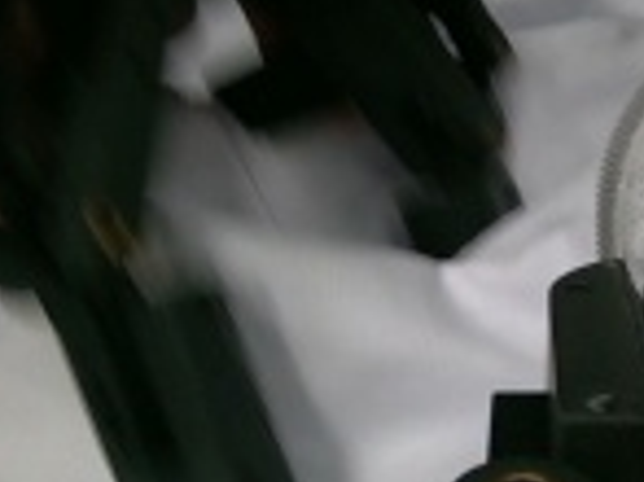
**Question:** From the camera, how far is the spot at pixel (124,370)?
**Answer:** 15.2 centimeters

**Question:** From the camera, how far is the spot at pixel (602,379)?
**Answer:** 8.0 centimeters

**Question:** From the camera, how far is the spot at pixel (89,370)?
**Answer:** 15.4 centimeters

**Question:** From the camera, how far is the spot at pixel (89,330)?
**Answer:** 15.1 centimeters

**Question:** From the camera, how far is the spot at pixel (479,159)?
**Answer:** 18.5 centimeters

